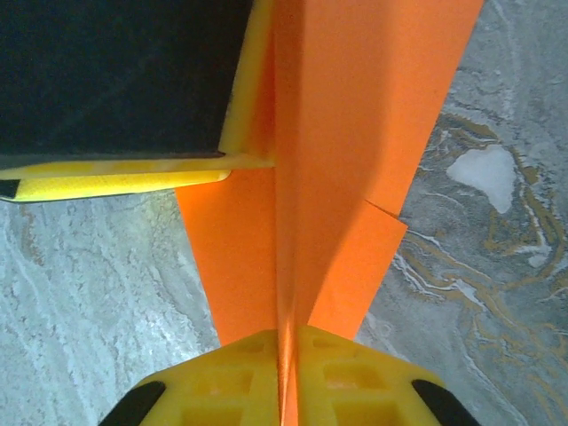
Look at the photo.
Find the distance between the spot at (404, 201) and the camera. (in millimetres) 112 millimetres
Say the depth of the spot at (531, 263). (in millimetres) 103 millimetres
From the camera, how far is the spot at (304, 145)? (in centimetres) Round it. 11 centimetres
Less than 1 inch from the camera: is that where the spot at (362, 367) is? no
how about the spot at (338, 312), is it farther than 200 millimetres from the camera no
